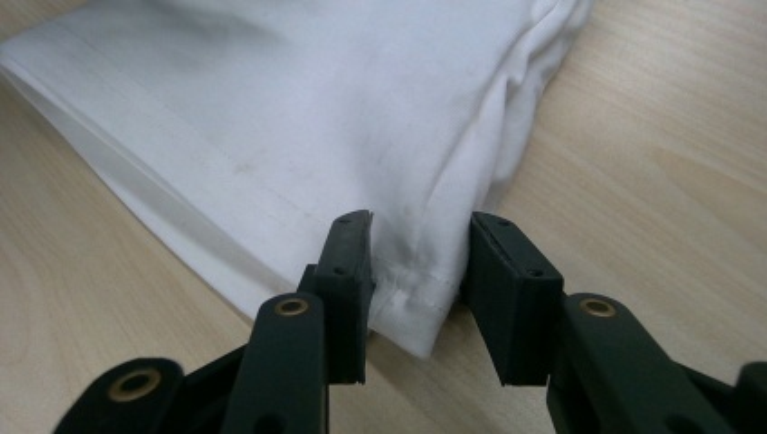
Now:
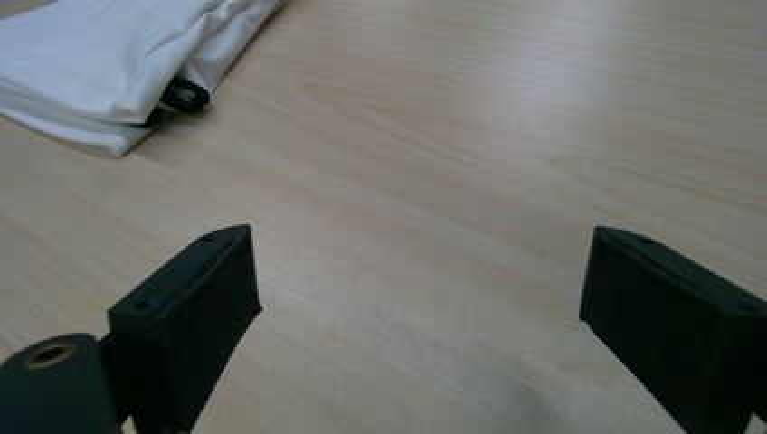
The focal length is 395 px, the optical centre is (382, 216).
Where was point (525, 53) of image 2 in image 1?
out of view
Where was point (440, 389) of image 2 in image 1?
out of view
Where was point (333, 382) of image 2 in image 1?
out of view
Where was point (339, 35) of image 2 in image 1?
[688, 55]
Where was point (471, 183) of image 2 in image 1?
out of view
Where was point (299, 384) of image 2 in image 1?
out of view
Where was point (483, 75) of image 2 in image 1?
out of view
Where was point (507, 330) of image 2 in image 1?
out of view
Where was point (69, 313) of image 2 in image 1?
out of view
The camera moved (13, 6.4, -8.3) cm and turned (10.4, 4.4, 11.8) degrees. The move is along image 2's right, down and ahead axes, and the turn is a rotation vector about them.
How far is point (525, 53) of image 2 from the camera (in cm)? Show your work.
Same point in image 1: out of view, so can't triangulate
Depth by eye ≈ 23.4 cm
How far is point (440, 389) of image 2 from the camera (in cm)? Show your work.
Same point in image 1: out of view, so can't triangulate
Depth by eye ≈ 13.0 cm
